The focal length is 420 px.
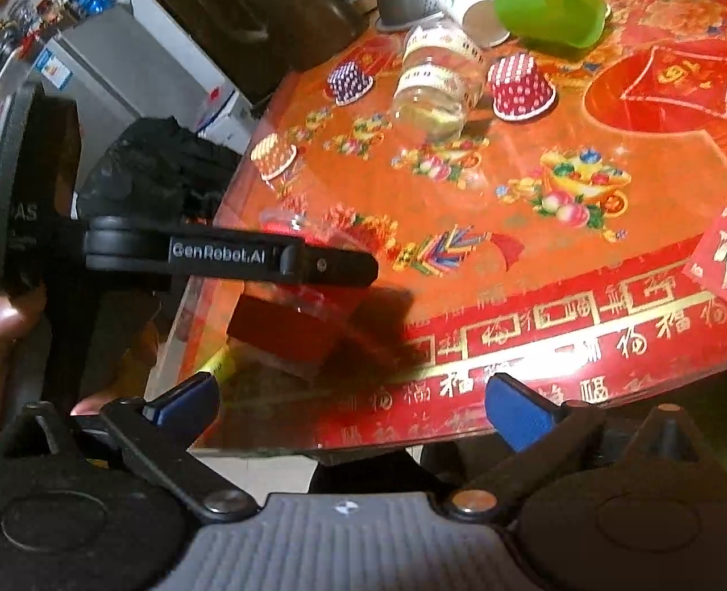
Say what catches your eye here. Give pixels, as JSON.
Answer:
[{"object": "cup", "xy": [296, 233]}]

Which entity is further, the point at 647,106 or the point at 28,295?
the point at 647,106

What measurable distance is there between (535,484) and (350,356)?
7.18 inches

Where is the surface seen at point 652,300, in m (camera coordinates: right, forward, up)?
(0.129, 0.157, -0.003)

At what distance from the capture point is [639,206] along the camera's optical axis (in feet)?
0.595

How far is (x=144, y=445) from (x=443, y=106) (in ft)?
0.878

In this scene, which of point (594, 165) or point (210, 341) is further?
point (210, 341)

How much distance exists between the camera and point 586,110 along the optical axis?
235mm

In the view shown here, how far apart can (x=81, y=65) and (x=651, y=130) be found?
158.7 centimetres

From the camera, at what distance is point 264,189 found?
43.5 cm

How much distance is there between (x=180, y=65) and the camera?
161.5 centimetres

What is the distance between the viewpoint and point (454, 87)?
25.4cm

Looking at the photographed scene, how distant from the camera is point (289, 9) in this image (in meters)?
0.547

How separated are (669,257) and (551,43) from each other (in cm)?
24.2

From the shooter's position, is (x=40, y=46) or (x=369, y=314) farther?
(x=40, y=46)

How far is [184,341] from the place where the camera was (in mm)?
360

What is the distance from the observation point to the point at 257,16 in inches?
22.42

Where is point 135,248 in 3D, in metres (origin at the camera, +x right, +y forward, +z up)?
(-0.079, 0.131, 0.016)
